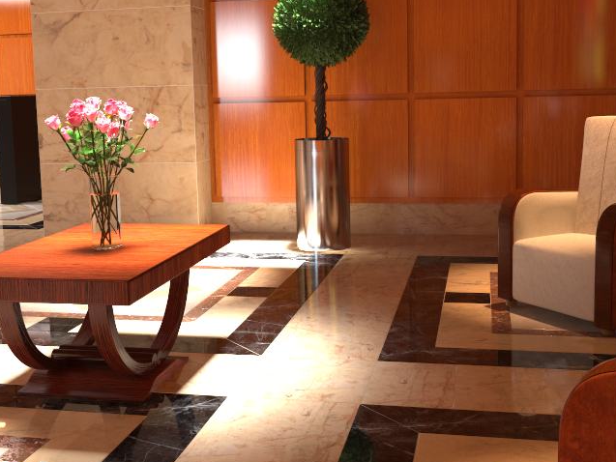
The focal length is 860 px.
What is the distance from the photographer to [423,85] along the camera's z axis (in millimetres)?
6466

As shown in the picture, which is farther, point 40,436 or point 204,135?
point 204,135

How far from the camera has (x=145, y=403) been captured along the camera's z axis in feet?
10.5

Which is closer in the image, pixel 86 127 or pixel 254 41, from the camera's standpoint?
pixel 86 127

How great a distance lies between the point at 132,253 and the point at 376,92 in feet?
12.1

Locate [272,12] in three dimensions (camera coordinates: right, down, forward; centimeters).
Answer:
(-28, -170, 660)

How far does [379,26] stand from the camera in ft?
21.2

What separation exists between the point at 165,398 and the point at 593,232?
93.1 inches

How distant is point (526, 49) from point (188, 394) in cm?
414

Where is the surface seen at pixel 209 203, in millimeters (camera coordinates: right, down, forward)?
(-799, -224, 6919)

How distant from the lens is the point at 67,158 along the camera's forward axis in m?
6.79

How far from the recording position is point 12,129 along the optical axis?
889 cm

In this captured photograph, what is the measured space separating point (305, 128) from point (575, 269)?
315 centimetres

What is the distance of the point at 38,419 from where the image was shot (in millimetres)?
3044

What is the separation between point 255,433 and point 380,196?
3.97 meters

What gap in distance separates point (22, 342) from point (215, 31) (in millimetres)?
4119

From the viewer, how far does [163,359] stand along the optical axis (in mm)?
3522

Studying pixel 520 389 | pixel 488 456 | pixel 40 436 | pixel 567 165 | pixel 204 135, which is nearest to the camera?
pixel 488 456

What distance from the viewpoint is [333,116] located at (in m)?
6.64

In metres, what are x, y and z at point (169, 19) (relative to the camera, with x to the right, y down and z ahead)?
(-1.05, -1.61, 6.44)

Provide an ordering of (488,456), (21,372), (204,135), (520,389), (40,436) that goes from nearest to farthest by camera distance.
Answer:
(488,456), (40,436), (520,389), (21,372), (204,135)

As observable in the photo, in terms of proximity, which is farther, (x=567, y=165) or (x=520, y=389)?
(x=567, y=165)

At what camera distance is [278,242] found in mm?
6476
